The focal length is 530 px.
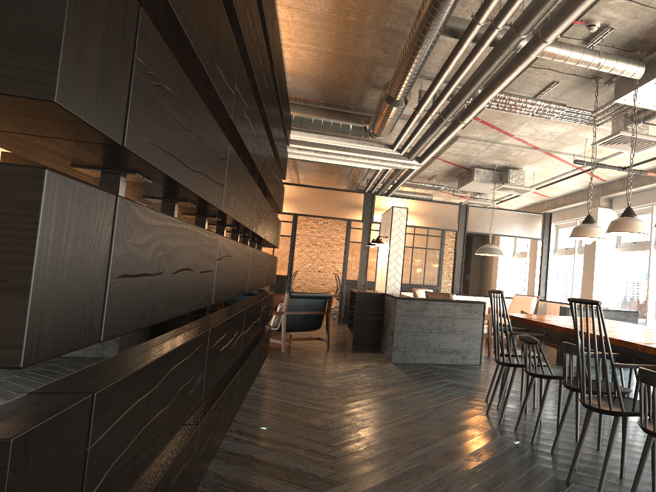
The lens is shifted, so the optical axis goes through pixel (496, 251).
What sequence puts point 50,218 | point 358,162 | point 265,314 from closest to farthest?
point 50,218 < point 265,314 < point 358,162

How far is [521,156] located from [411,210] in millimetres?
3449

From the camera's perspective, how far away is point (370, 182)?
31.3ft

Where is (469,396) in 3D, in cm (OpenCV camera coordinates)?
(-26, 137, 504)

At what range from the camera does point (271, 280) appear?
5227 mm

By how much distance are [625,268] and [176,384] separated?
8.97m

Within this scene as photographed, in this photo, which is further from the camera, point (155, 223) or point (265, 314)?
point (265, 314)

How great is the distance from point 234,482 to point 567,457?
1932mm

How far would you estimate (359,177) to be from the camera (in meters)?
9.29

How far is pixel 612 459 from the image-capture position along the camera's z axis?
344cm

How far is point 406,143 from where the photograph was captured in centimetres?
664

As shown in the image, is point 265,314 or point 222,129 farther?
point 265,314

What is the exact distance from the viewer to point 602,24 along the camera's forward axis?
4.05 m

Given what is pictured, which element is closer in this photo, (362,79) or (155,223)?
(155,223)

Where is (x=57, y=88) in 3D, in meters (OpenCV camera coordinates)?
(-0.64, -0.24, 0.78)

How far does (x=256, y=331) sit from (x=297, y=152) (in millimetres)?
3890

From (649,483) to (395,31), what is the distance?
3840mm

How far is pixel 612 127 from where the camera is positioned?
19.6ft

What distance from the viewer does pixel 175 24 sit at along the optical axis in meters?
1.37

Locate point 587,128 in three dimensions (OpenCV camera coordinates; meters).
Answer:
(1.13, -1.54, 6.68)

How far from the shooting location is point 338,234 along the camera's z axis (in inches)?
595

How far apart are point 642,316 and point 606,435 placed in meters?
5.61

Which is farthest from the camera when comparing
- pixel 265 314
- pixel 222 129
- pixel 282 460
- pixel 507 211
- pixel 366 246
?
pixel 507 211
